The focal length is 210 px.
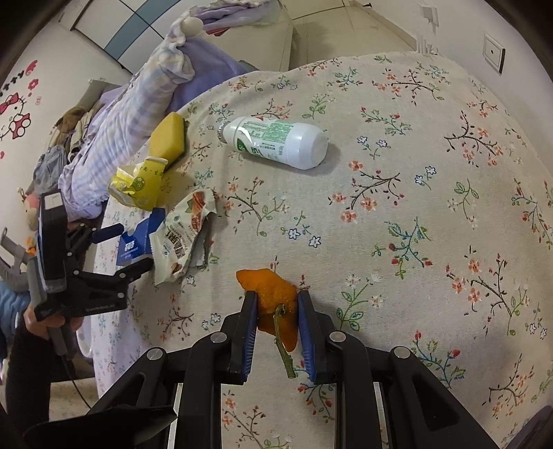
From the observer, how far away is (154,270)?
0.221 metres

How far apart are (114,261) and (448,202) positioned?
44.5cm

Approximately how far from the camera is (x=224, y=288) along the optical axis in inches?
6.83

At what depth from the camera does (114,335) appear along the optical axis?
235 millimetres

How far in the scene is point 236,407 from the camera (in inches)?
5.36

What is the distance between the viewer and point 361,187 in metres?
0.150

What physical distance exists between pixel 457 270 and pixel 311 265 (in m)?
0.105

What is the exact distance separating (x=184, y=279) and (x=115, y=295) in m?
0.078

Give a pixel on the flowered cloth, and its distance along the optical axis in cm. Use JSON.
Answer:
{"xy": [431, 225], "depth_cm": 11.9}

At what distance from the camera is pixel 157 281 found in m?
0.197

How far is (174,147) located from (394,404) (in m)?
0.319

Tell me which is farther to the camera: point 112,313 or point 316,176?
point 112,313

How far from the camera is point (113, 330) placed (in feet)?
0.786

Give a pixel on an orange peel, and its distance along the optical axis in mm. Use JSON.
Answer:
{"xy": [273, 301], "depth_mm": 114}

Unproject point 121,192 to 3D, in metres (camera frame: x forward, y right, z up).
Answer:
(0.195, -0.183, 0.060)

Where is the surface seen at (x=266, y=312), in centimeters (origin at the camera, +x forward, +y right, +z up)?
(11.2, -0.7, -3.8)

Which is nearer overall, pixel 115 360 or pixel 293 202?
pixel 293 202

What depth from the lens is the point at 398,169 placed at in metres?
0.140

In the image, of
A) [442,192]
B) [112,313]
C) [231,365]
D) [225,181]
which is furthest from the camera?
[112,313]
